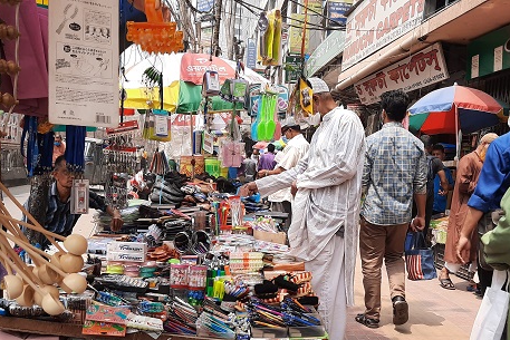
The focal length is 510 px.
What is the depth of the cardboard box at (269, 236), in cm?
603.9
